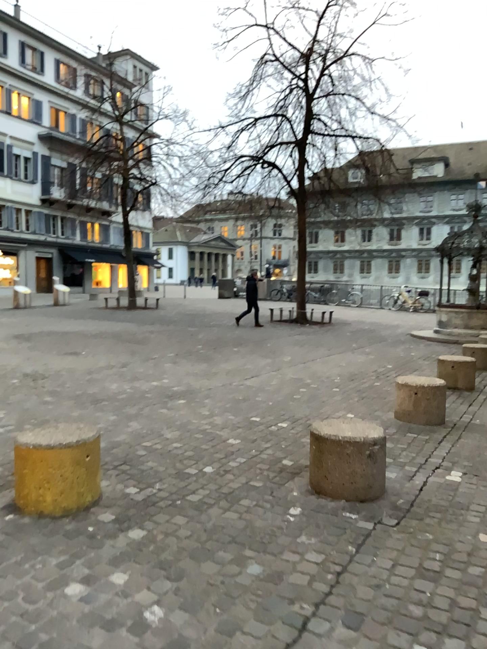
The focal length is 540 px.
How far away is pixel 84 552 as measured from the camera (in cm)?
269

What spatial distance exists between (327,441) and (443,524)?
2.62 feet

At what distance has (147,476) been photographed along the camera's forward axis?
370cm

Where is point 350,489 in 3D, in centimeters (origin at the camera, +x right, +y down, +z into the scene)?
(67, 106, 335)

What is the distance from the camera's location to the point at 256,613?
2234 mm

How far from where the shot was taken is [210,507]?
128 inches

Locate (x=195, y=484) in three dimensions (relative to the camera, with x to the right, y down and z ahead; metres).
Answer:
(-0.31, 1.10, 3.59)

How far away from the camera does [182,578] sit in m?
2.50

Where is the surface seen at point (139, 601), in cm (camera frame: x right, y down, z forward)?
(-44, 121, 231)

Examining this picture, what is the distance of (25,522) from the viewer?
3.00 m

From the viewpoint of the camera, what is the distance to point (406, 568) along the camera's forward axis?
8.51 ft

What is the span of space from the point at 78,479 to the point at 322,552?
4.64 ft

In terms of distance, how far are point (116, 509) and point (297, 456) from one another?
1.53m

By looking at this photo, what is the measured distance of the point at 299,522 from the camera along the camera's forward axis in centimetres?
307

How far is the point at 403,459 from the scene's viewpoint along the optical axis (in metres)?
4.22
